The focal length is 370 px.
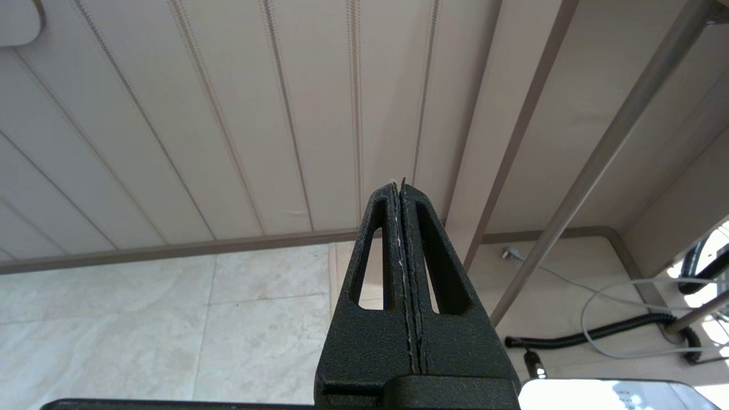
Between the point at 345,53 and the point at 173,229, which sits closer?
the point at 345,53

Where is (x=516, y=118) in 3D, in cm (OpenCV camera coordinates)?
(20.8, -12.0, 50.9)

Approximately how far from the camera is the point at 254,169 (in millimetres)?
784

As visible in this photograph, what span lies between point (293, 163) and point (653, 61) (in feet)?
2.023

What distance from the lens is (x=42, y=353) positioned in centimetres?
82.1

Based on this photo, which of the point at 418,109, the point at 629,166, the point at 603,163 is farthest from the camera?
the point at 629,166

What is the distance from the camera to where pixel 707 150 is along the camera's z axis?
0.762 metres

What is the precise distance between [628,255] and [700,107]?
0.401 metres

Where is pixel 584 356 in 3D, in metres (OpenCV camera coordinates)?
(0.494, 0.339, 0.831)

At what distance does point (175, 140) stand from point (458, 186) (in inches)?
23.61

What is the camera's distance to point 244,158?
0.756m

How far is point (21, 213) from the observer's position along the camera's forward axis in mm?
797

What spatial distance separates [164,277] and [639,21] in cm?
109.0

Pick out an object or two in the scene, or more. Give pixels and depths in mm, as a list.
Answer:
- panelled wall (228, 114): 675 mm

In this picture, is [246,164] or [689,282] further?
[689,282]

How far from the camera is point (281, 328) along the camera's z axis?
0.854 m

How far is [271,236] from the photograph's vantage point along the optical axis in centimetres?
96.5

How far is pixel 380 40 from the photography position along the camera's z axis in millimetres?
603
